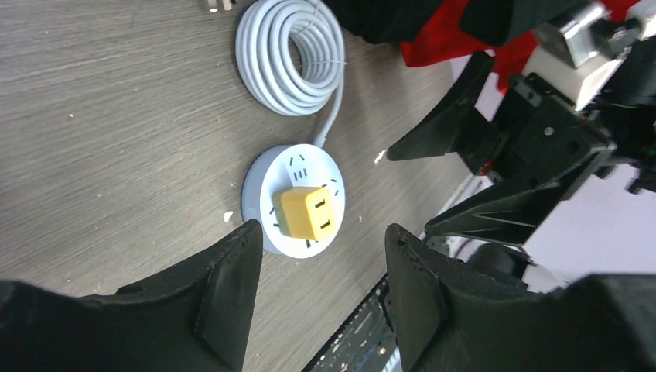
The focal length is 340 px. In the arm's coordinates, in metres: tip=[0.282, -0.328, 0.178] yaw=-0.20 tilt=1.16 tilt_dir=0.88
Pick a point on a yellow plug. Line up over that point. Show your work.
Yellow plug: at (304, 207)
Spot straight below the gripper: (174, 220)
Error right in the image ~ 0.070 m
Error up in the image ~ 0.010 m
Image right, in the arm's axes = (cos(yaw), sin(yaw)) = (cos(-0.20), sin(-0.20)) = (0.980, -0.199)
Image up, in the arm's axes = (-sin(yaw), cos(yaw)) = (0.199, 0.980)
Move = error right * image right + error up * image up = 0.070 * (0.980, -0.199) + 0.010 * (0.199, 0.980) = (0.071, -0.004) m
Target = tip + move = (0.282, -0.328) + (0.071, -0.004) = (0.353, -0.332) m
Distance to move = sqrt(0.071**2 + (-0.004)**2) = 0.071 m
Already lined up (within 0.02 m)? 0.071 >= 0.02, so no
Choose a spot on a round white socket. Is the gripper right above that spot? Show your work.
Round white socket: at (292, 166)
Spot straight below the gripper: (174, 220)
Error right in the image ~ 0.091 m
Error up in the image ~ 0.048 m
Image right, in the arm's axes = (cos(yaw), sin(yaw)) = (cos(-0.20), sin(-0.20)) = (0.980, -0.199)
Image up, in the arm's axes = (-sin(yaw), cos(yaw)) = (0.199, 0.980)
Move = error right * image right + error up * image up = 0.091 * (0.980, -0.199) + 0.048 * (0.199, 0.980) = (0.099, 0.029) m
Target = tip + move = (0.282, -0.328) + (0.099, 0.029) = (0.381, -0.299) m
Distance to move = sqrt(0.099**2 + 0.029**2) = 0.103 m
Lined up (within 0.02 m)? 0.103 >= 0.02, so no
